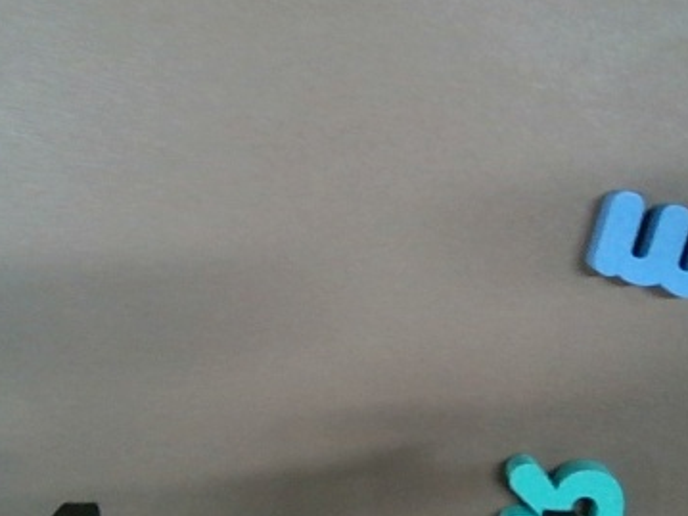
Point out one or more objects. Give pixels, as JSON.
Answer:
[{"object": "teal letter", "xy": [564, 499]}]

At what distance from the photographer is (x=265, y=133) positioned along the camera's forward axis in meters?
0.208

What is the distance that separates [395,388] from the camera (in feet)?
0.712

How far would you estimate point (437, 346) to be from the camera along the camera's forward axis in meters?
0.215

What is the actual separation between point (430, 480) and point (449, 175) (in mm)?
90

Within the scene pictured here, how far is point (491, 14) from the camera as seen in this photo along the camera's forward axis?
20.2cm

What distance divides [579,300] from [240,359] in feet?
0.327

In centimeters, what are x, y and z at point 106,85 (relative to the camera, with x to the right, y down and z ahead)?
(-6.6, -4.8, 20.8)

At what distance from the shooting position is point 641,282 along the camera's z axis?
0.665 ft

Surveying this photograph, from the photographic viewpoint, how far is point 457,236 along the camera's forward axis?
21.1 cm

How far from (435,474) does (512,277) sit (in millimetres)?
63

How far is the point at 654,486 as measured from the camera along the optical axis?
219 millimetres

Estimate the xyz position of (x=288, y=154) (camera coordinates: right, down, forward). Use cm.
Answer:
(-1.5, -2.9, 20.9)

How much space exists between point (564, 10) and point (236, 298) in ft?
0.398

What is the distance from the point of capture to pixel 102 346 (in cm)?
21.8
